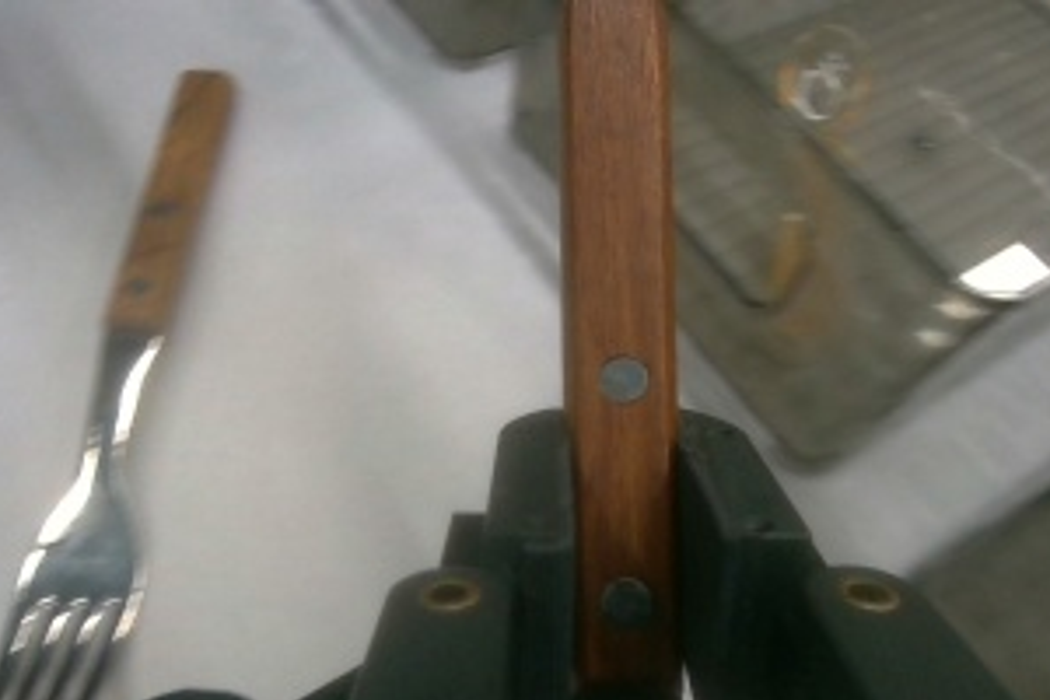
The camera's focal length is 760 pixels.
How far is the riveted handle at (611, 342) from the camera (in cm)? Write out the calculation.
Actual size ≈ 1.2 cm
Endpoints: (564, 344), (672, 341)
Size in pixels = √((672 − 564)² + (344 − 341)²) = 108 px
Distance = focal length × actual size ÷ size in pixels = 760 × 1.2 ÷ 108 = 8.4 cm
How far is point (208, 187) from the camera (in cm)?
21.7
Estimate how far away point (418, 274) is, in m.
0.216
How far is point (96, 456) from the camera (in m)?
0.178
